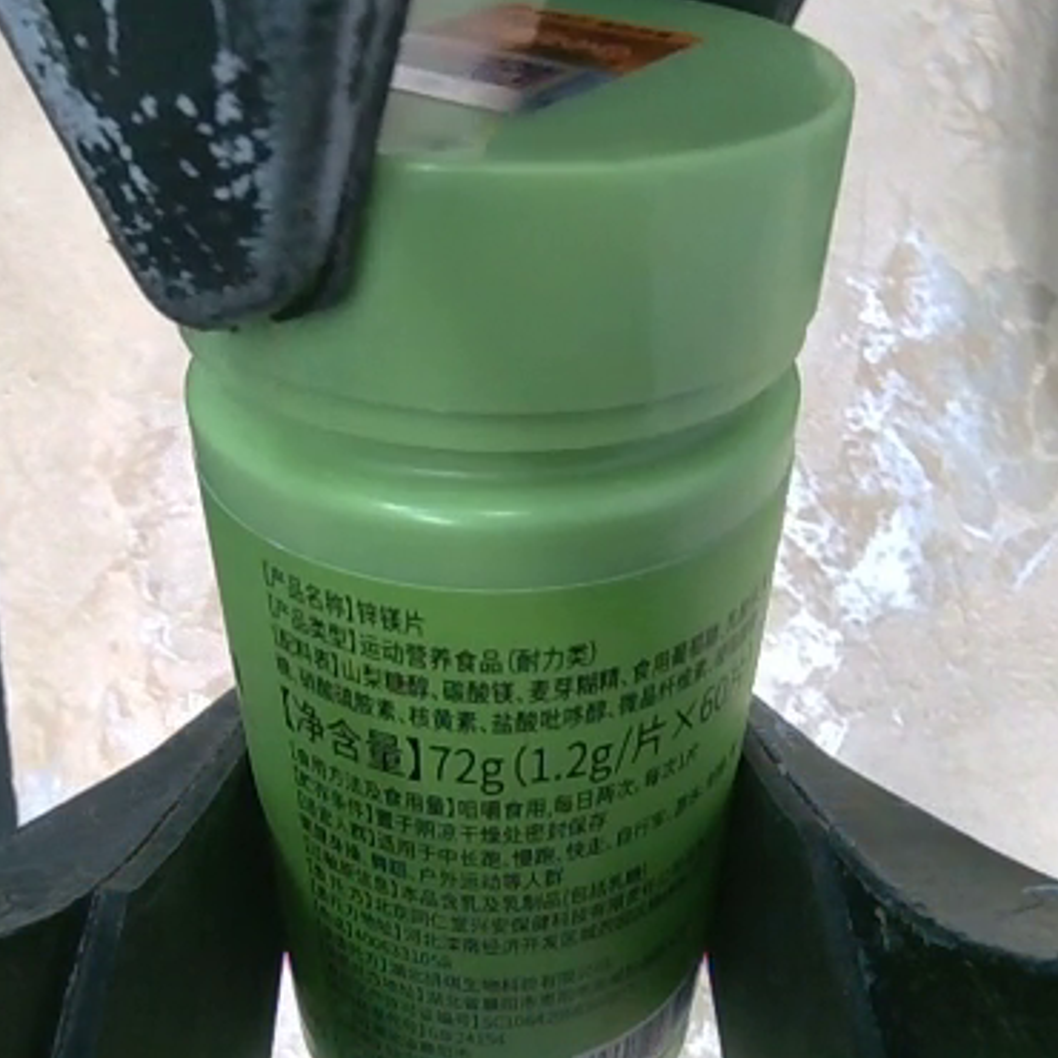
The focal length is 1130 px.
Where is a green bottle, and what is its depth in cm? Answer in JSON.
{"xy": [501, 599], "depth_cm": 7.7}
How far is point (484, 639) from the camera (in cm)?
7.9
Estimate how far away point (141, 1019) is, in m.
0.077
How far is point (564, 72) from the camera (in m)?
0.074
